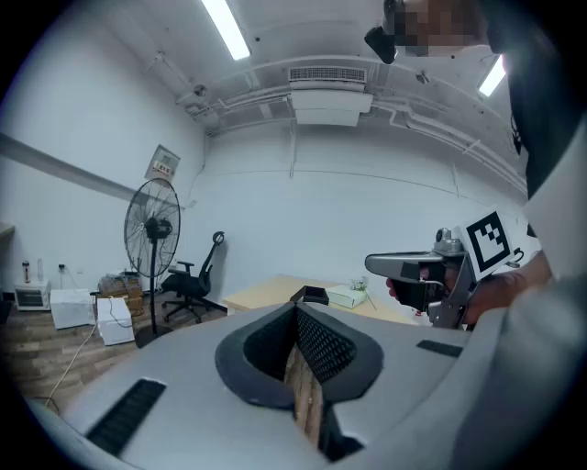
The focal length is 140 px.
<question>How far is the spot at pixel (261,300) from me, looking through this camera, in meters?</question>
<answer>I'd estimate 0.676 meters.</answer>
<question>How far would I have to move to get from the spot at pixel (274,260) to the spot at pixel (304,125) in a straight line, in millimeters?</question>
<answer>Just about 2090 millimeters.</answer>
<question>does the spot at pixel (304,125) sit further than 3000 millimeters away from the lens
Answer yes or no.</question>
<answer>No.</answer>
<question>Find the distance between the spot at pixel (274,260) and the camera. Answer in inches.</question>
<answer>Maybe 65.1 inches.</answer>
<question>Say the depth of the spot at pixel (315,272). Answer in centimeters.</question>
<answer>154.8 centimeters.</answer>
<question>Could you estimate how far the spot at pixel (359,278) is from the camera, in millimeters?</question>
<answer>The spot at pixel (359,278) sits about 1449 millimeters away.</answer>
